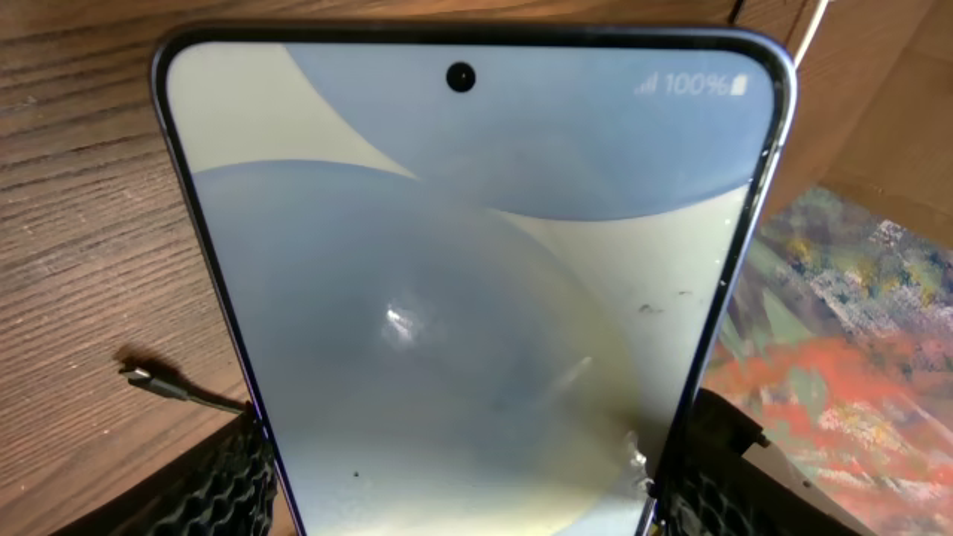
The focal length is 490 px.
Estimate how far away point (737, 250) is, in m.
0.072
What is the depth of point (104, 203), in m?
0.148
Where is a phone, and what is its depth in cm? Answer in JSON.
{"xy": [474, 188], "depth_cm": 6.8}
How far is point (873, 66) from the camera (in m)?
0.571
